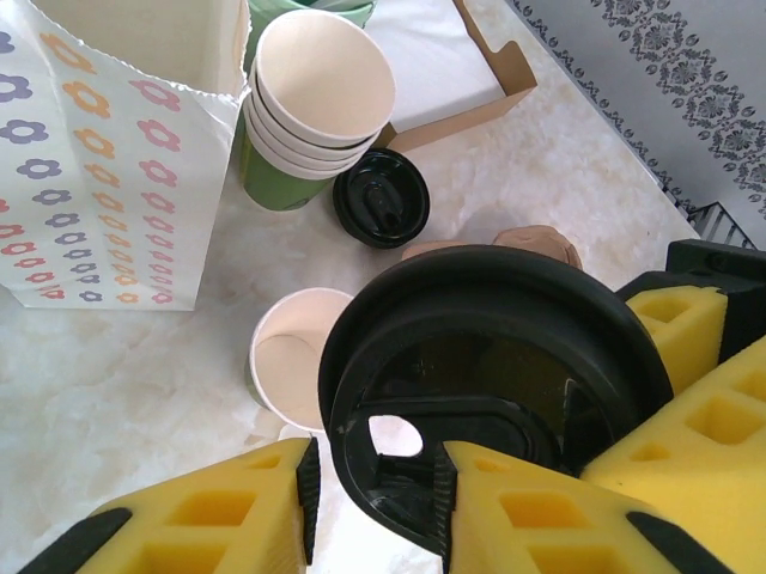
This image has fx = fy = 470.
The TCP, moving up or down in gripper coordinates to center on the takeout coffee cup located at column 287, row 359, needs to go 15 cm down.
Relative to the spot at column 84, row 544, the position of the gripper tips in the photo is higher.
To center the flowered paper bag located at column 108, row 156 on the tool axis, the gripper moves 10 cm to the left and 4 cm up.
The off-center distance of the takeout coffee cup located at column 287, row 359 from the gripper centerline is 7 cm to the left.
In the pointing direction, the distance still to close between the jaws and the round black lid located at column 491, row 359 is 2 cm.
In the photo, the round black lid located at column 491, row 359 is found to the right of the gripper.
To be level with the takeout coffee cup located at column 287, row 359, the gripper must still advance 25 cm.
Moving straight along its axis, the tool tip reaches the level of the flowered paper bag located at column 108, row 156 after 11 cm.
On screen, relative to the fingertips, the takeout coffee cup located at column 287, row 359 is higher.
